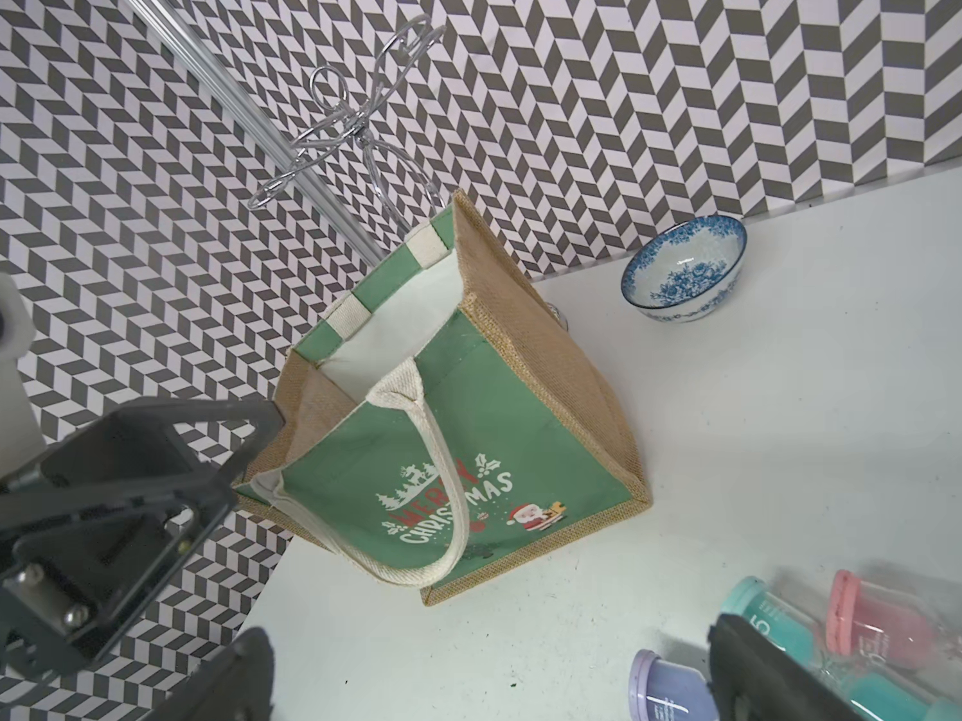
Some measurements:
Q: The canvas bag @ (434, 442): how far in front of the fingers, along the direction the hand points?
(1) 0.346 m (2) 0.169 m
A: (2) 0.169 m
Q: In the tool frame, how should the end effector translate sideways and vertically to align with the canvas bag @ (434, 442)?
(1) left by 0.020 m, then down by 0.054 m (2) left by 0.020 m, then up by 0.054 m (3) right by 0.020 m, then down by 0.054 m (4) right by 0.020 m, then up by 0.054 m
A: (1) left by 0.020 m, then down by 0.054 m
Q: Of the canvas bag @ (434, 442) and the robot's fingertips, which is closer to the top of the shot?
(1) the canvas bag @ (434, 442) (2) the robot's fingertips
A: (1) the canvas bag @ (434, 442)
